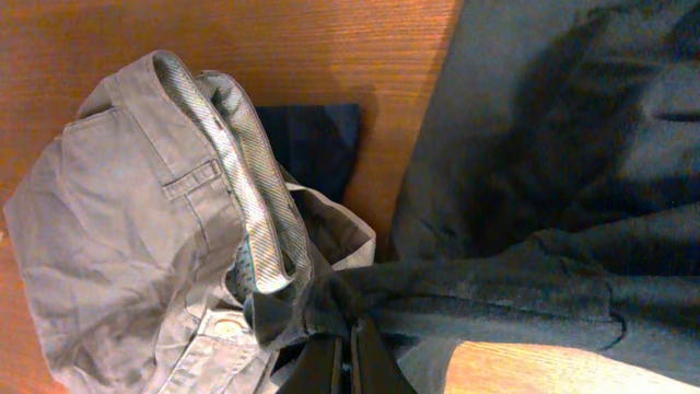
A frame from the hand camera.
the spot at (154, 55) distance from lens = 22 centimetres
the spot at (200, 257) distance from lens = 25 centimetres
the spot at (551, 250) distance from lens = 22 centimetres
the spot at (360, 15) distance from lens = 28 centimetres
